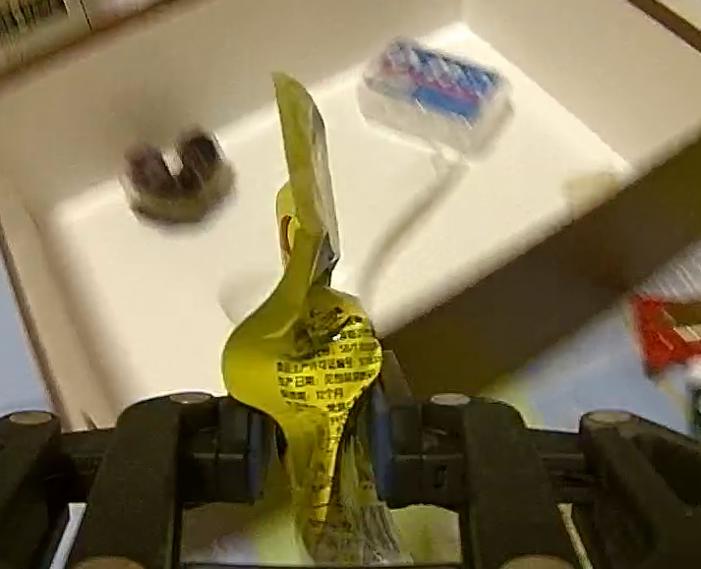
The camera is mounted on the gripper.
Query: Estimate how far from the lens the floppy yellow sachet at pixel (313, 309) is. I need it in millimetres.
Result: 132
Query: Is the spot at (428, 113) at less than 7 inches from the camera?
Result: No.
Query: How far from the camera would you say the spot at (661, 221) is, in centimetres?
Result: 32.7
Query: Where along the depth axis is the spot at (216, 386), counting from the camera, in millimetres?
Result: 369
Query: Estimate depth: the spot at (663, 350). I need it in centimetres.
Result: 33.9
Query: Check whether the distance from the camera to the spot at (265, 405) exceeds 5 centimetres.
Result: Yes.
